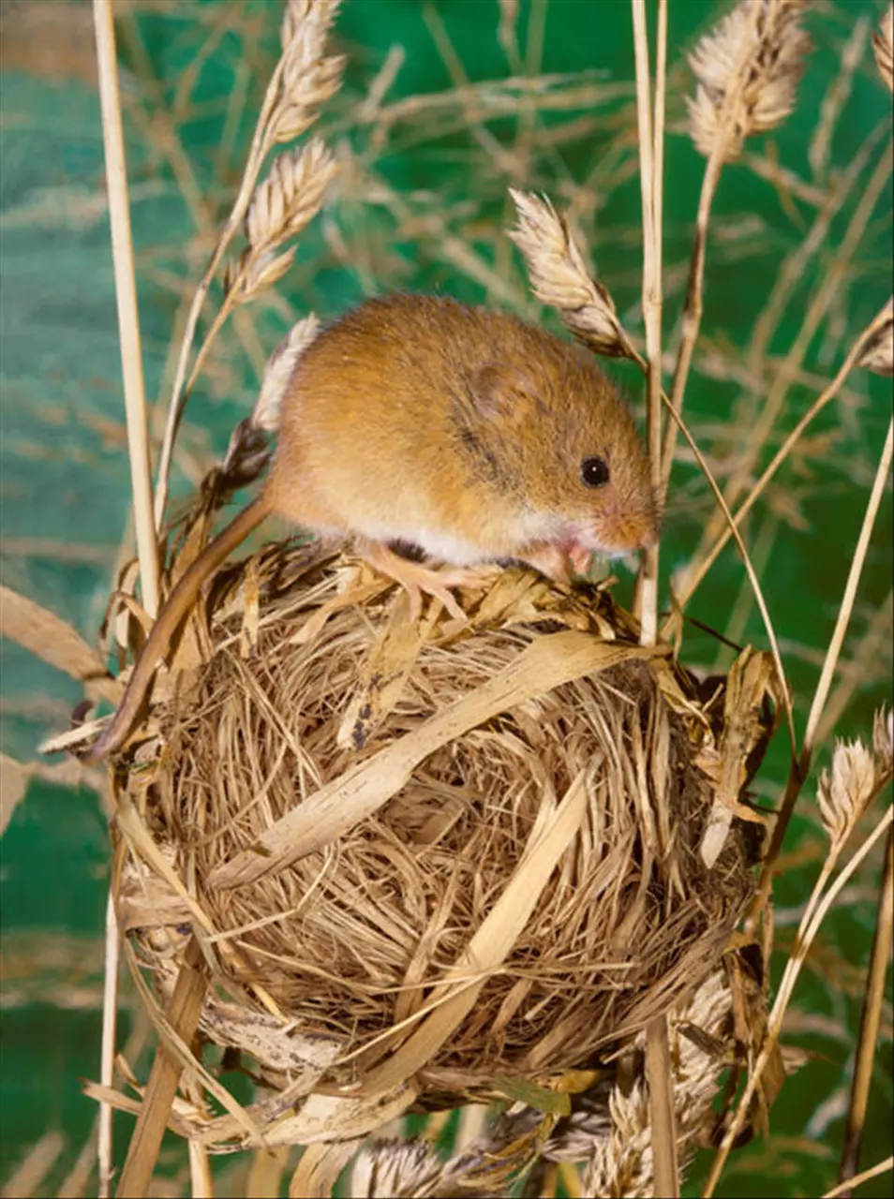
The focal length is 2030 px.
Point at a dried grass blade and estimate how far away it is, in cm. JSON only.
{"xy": [413, 749], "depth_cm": 24.8}
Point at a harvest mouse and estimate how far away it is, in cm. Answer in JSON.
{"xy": [439, 458], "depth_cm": 28.8}
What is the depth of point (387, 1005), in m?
0.256
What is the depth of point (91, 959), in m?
0.365
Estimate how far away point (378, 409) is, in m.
0.286
